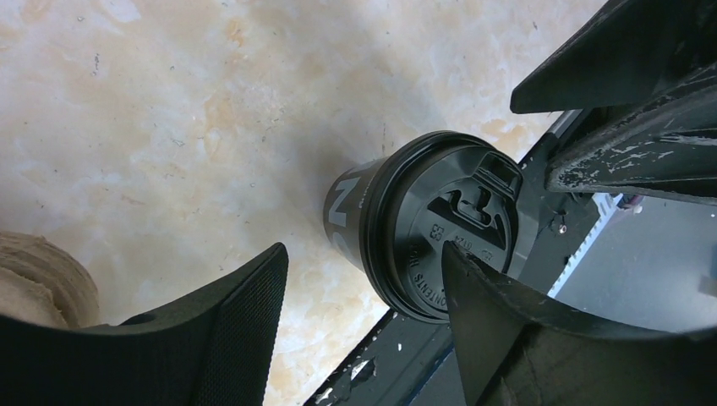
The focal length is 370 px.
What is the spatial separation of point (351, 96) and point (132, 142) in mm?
134

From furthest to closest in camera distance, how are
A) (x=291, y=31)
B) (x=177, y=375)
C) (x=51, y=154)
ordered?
(x=291, y=31) → (x=51, y=154) → (x=177, y=375)

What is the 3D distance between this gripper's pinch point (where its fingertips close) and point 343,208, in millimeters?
48

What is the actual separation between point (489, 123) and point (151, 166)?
0.253 m

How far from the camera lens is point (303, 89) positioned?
23.3 centimetres

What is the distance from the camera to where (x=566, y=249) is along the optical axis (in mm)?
359

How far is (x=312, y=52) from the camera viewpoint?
0.769 ft

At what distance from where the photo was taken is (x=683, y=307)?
0.482 meters

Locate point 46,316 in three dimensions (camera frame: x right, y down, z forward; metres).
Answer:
(-0.099, 0.035, 0.113)

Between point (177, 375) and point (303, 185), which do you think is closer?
point (177, 375)

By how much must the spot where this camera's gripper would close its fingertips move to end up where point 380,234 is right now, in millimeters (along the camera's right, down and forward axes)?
(7, -6, 4)

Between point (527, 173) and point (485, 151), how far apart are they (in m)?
0.196

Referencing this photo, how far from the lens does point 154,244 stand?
0.199m

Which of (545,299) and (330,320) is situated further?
(330,320)

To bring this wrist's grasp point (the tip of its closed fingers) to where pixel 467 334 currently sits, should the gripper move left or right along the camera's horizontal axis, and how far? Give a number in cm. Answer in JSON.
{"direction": "right", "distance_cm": 3.1}

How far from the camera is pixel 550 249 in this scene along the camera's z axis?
0.348 metres

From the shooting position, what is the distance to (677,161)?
0.121 m

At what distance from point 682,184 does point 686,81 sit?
3.8 centimetres

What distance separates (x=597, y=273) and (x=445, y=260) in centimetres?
33.3

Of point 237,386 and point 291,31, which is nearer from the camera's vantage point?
point 237,386

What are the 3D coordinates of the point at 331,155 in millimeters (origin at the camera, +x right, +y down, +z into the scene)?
(-22, -32, 245)

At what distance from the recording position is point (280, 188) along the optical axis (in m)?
0.230

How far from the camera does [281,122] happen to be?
0.748 ft

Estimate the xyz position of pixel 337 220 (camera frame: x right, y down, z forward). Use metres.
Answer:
(-0.015, 0.010, 0.204)

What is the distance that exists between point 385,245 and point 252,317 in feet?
0.215

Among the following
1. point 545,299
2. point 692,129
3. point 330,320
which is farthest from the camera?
point 330,320

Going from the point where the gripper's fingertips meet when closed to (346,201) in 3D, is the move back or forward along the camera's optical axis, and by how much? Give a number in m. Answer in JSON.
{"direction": "forward", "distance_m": 0.044}
